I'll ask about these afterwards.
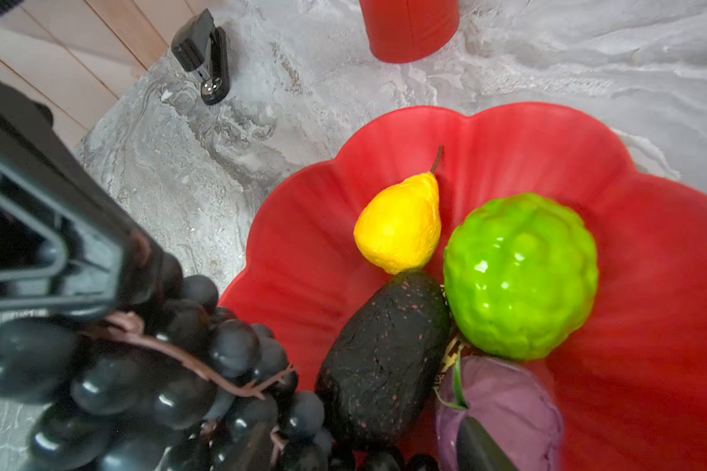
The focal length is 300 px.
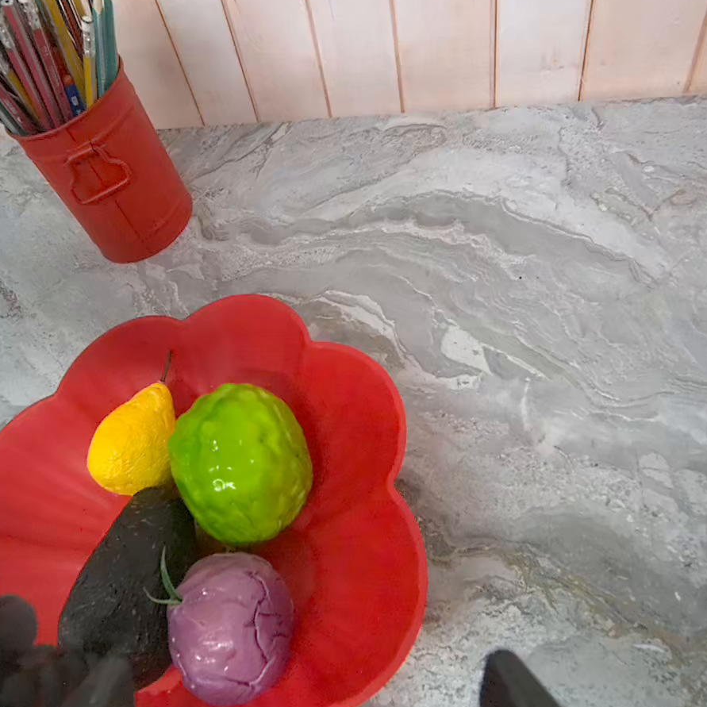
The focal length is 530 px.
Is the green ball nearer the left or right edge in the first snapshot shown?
Right.
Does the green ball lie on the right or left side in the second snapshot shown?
Left.
